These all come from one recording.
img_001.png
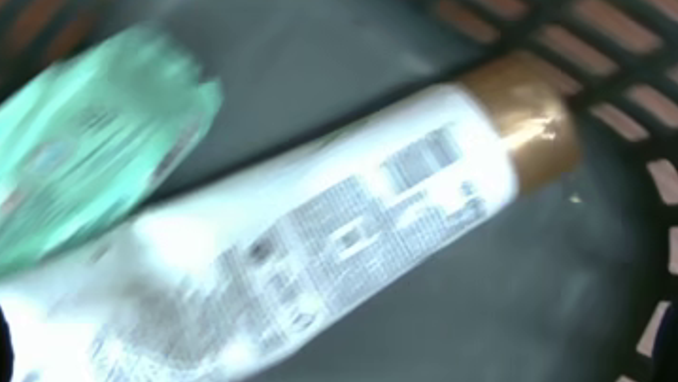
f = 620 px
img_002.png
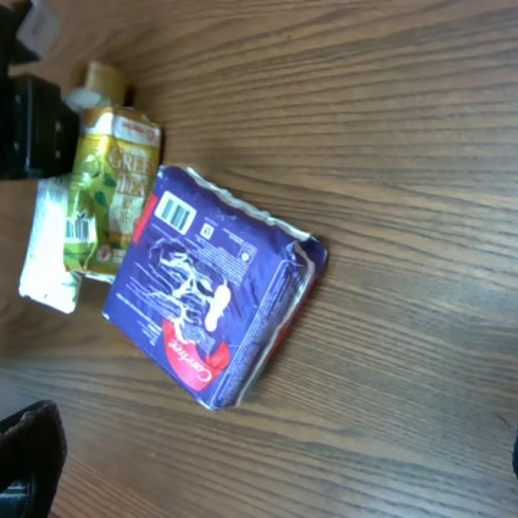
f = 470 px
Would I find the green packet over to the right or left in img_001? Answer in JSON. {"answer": "left"}
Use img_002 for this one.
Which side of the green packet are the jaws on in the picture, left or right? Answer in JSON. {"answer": "right"}
